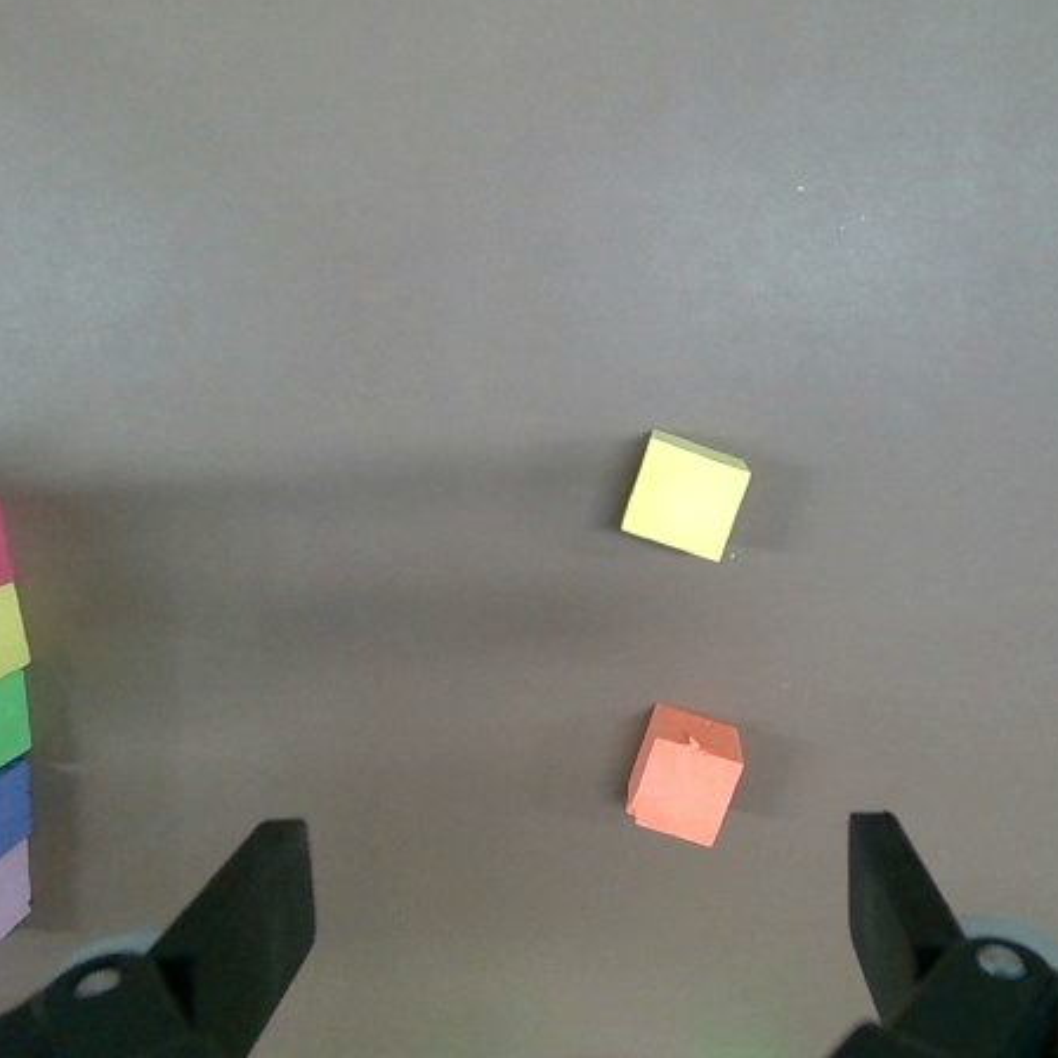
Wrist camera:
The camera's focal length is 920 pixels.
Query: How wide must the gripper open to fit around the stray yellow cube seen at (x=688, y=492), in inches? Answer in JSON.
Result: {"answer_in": 2.4}
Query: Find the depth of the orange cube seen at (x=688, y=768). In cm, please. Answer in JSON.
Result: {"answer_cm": 57.4}
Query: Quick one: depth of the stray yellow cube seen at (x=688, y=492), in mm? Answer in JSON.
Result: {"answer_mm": 545}
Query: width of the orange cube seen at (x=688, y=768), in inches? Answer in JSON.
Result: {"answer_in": 2.5}
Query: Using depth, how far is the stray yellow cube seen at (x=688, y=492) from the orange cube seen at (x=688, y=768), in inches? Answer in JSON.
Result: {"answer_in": 6.9}
